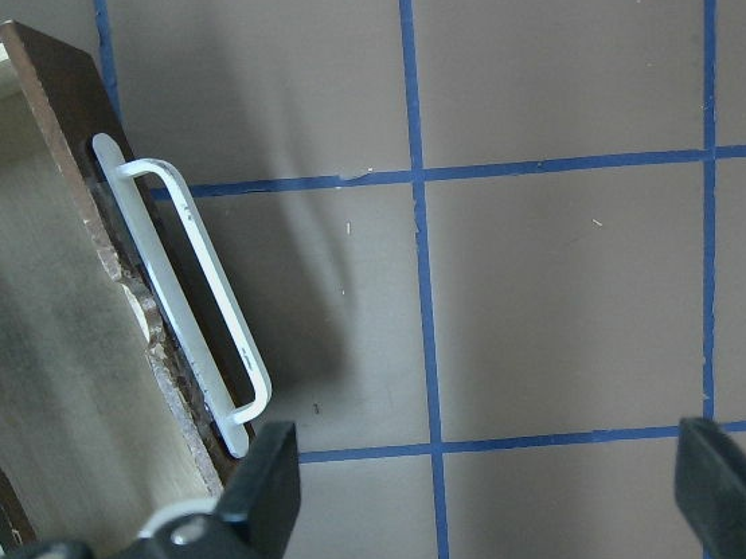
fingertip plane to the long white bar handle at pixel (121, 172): 8.0 in
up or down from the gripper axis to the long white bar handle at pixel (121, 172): up
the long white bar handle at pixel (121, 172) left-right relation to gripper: left
